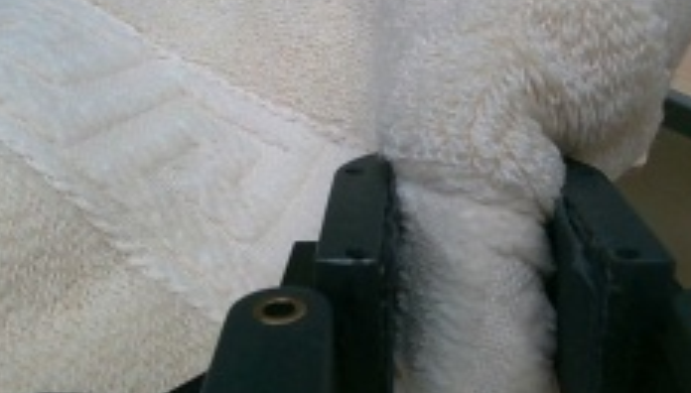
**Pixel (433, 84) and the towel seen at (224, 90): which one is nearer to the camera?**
pixel (433, 84)

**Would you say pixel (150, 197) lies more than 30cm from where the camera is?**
No

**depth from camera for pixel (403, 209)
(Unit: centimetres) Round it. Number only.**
9

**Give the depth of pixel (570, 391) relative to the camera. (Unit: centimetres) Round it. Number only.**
8

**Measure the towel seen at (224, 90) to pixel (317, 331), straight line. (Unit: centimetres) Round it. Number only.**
7

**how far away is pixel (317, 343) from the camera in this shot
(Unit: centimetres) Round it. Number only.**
6

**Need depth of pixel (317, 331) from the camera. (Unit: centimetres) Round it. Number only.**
6

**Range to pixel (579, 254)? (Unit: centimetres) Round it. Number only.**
8

